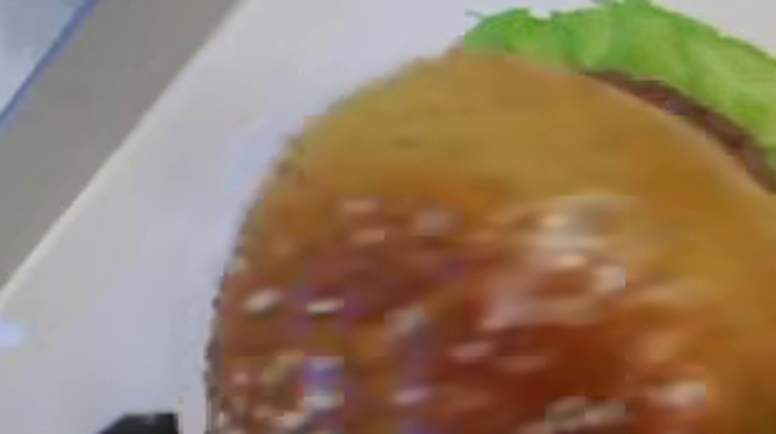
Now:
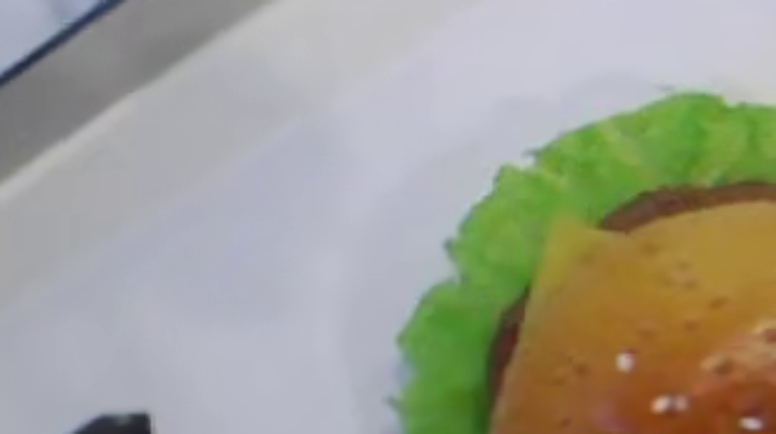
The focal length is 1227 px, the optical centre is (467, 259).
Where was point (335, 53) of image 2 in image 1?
[261, 77]
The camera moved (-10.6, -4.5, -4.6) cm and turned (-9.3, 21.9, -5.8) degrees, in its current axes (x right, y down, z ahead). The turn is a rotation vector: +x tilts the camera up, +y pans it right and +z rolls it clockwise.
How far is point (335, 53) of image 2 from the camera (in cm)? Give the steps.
In image 1: (261, 77)
Lens distortion: small
Without the rotation = (261, 77) rotated by (9.3, -21.9, 5.8) degrees = (-269, -233)
Shift in x = -269 - 335 = -604 px
Pixels from centre = -269 - 467 = -736 px
Depth = (focal length * move right - pixels from centre * move ahead) / shift = (1227 * (-10.6) - (-736) * (-4.6)) / (-604) = (-13006.2 - 3385.6) / (-604) = -16391.8 / (-604) = 27.1 cm
